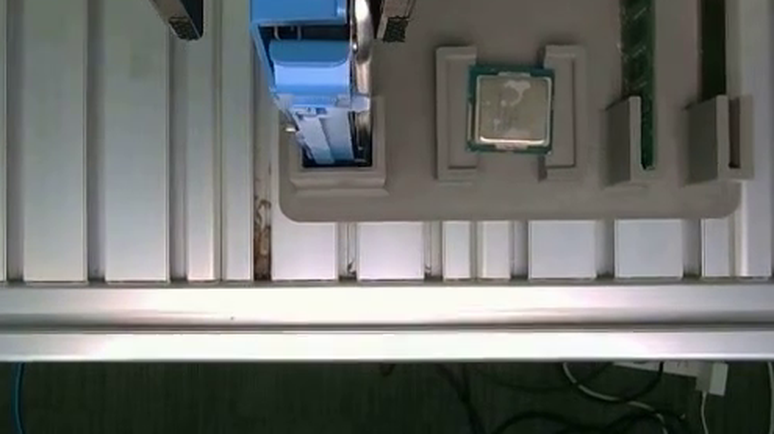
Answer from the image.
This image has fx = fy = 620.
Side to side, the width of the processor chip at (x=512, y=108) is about 3.7 cm.
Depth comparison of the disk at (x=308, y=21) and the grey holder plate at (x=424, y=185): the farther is the grey holder plate.
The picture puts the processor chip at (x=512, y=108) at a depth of 26.7 cm.
